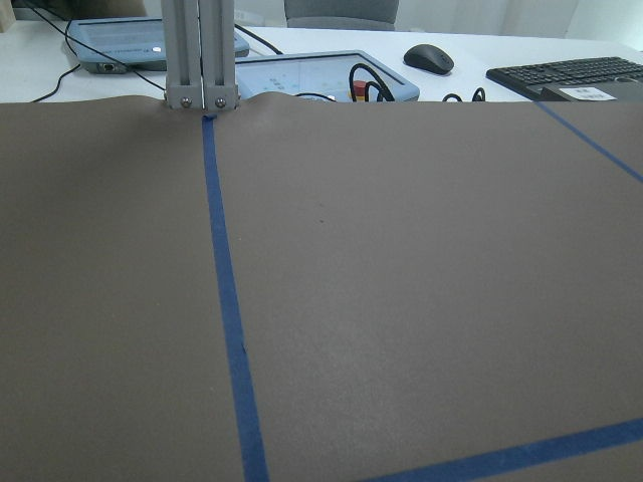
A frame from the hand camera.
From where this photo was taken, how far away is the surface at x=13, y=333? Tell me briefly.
240mm or so.
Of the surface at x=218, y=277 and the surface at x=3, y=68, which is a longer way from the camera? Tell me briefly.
The surface at x=3, y=68 lies farther out.
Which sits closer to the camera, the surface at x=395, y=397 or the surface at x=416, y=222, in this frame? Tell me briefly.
the surface at x=395, y=397
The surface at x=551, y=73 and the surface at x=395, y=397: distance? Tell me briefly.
Straight line: 913mm.
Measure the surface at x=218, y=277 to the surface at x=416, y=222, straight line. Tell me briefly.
Straight line: 154mm.
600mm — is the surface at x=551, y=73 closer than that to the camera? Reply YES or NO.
NO
